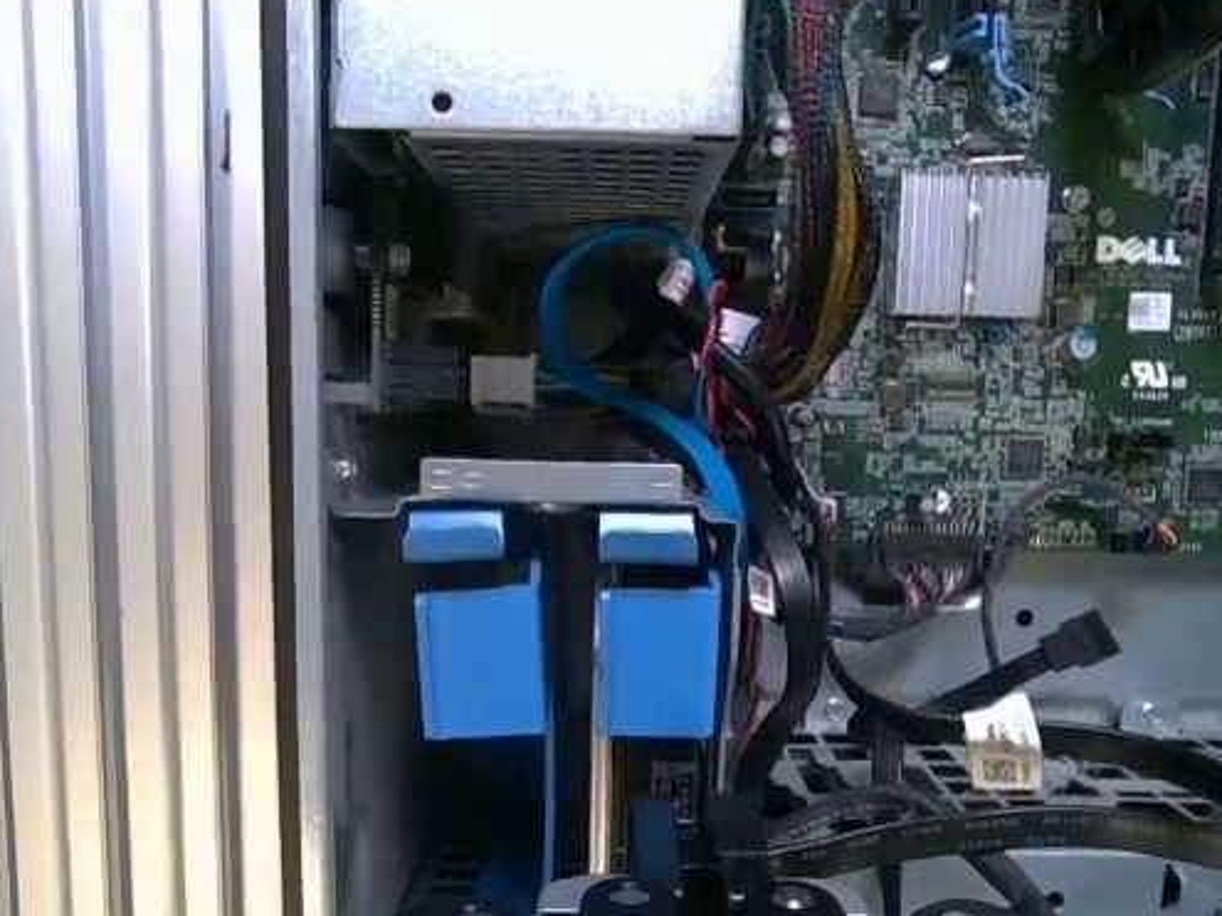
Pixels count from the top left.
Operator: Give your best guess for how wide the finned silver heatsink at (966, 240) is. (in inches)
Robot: 1.7
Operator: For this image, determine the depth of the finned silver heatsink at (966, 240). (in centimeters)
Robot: 28.4
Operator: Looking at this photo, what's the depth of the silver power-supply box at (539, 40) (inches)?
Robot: 5.7
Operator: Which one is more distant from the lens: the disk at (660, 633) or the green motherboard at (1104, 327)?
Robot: green motherboard
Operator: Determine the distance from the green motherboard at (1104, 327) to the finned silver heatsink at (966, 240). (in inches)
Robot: 2.1
